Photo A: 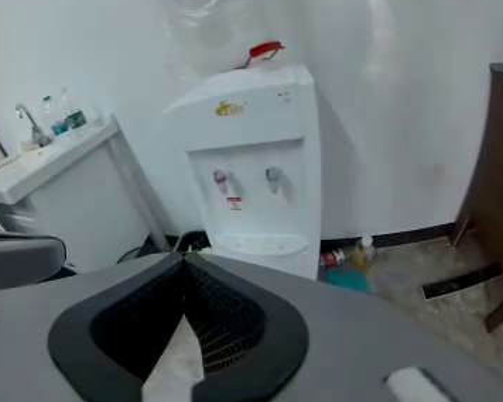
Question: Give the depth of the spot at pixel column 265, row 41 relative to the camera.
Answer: About 342mm.

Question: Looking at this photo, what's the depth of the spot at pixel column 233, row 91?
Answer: About 329mm.

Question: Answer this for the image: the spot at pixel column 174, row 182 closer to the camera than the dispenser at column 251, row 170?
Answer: No.

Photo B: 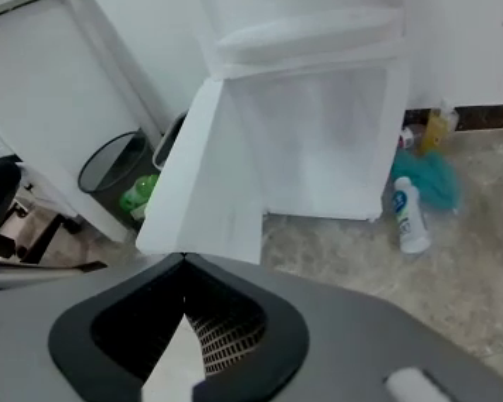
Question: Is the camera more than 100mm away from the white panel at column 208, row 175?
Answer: Yes.

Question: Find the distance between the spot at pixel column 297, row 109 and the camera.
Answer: About 360mm.

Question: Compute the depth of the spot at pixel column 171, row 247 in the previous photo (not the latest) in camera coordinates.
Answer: About 1102mm.

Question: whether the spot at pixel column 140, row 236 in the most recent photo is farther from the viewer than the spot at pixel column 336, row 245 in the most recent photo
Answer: No.

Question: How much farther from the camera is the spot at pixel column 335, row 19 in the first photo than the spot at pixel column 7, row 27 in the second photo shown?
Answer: 280mm.

